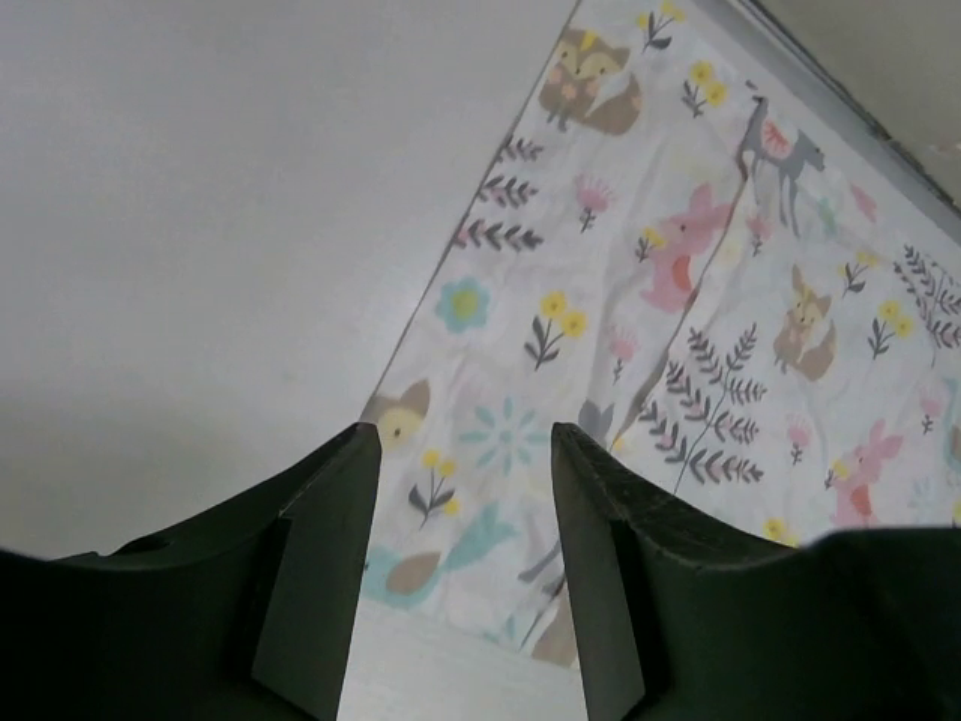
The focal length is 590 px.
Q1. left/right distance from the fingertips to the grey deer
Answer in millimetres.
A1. right: 178

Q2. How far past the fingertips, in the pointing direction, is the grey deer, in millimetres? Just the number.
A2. 258

